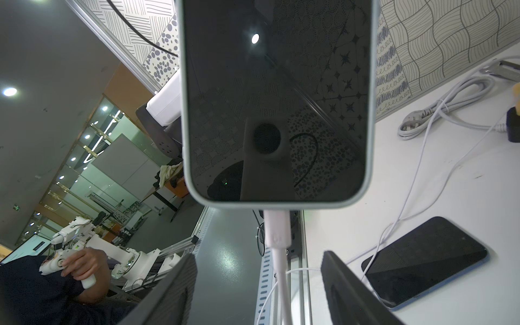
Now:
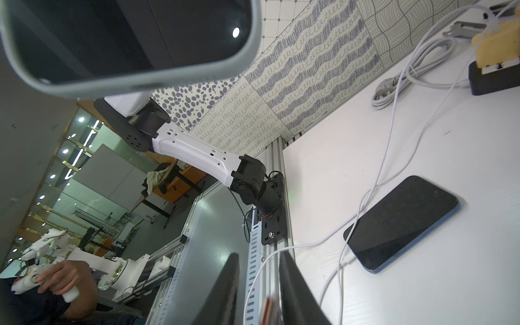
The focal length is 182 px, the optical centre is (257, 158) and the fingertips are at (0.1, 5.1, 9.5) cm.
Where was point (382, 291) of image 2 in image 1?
out of view
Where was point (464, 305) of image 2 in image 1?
out of view
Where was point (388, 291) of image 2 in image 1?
out of view
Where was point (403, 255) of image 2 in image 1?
[424, 298]
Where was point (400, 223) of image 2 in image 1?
[421, 261]
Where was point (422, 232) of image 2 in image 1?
[447, 277]
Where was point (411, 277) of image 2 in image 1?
[432, 323]
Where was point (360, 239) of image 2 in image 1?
[379, 273]
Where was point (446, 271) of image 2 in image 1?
[471, 323]
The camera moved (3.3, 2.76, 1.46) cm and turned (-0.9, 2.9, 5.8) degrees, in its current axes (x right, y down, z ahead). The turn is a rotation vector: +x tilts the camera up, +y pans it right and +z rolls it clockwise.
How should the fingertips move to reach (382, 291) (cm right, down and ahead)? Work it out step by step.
Match in image 1: out of view, so can't triangulate
Depth ≈ 23.8 cm
Right of the camera ≈ 16.4 cm
Down from the camera ≈ 16.3 cm
Offset = (right, down, depth) − fingertips = (16.4, 16.3, 23.8) − (0.1, 5.1, 9.5) = (16.3, 11.2, 14.3) cm
Between the fingers? no
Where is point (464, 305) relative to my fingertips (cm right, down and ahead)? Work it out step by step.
Match in image 1: out of view, so can't triangulate
Depth ≈ 18.6 cm
Right of the camera ≈ 21.1 cm
Down from the camera ≈ 14.0 cm
Offset = (right, down, depth) − fingertips = (21.1, 14.0, 18.6) − (0.1, 5.1, 9.5) = (21.0, 8.9, 9.1) cm
Between the fingers? no
